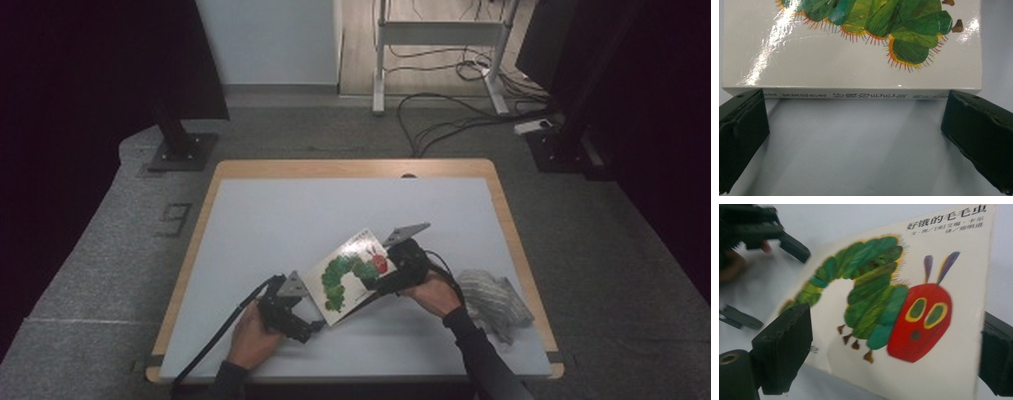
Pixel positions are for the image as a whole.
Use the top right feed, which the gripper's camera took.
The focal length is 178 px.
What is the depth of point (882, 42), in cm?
9.1
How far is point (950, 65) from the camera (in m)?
0.086
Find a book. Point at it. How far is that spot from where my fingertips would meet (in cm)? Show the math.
Where the fingertips would meet: pixel (859, 101), depth ≈ 11.2 cm
Book: pixel (854, 62), depth ≈ 9.0 cm
Forward = object depth - fingertip depth = 9.0 - 11.2 = -2.2 cm
Right of the fingertips ≈ -0.4 cm
Down from the fingertips ≈ -2.0 cm
Straight-line distance = √(forward² + right² + down²) = √((-2.2)² + (-0.4)² + (-2.0)²) = 3.0 cm
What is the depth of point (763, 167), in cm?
9.5
